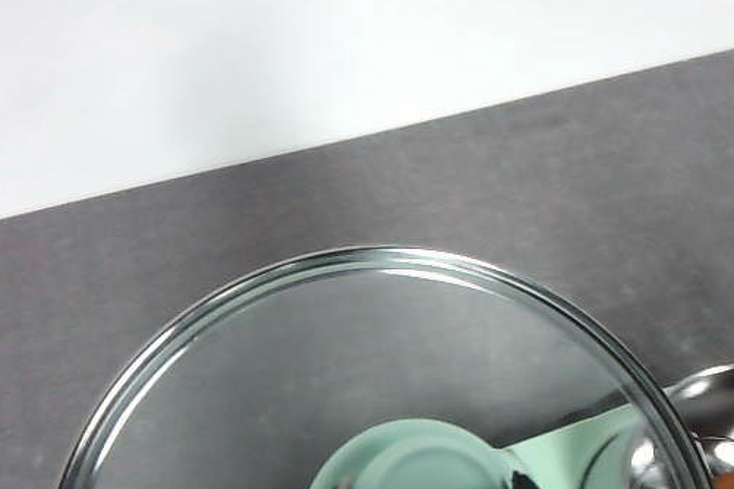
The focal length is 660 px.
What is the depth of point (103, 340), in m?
0.48
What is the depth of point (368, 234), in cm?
54.4
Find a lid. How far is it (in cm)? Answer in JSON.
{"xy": [271, 394], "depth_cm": 45.1}
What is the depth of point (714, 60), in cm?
67.3
